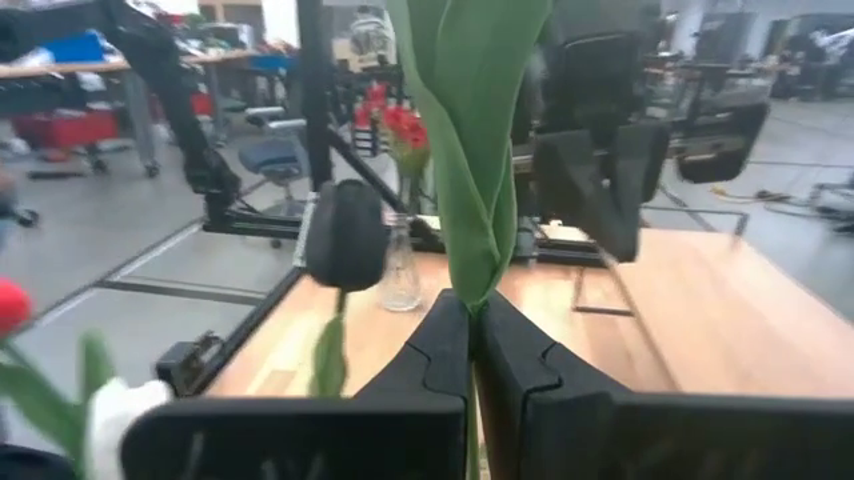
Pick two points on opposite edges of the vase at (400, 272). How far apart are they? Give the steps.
Actual size ≈ 15.4 cm
Opposite edges: (400, 214), (400, 311)
Size in the image = 311 - 214 = 97 px
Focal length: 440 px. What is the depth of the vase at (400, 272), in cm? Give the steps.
Depth = focal length × actual size / size in the image = 440 × 15.4 / 97 = 69.9 cm
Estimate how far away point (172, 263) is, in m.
2.340
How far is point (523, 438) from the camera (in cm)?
6.3
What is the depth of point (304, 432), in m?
0.034
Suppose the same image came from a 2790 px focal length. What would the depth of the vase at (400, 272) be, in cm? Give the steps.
Depth = focal length × actual size / size in the image = 2790 × 15.4 / 97 = 442.9 cm
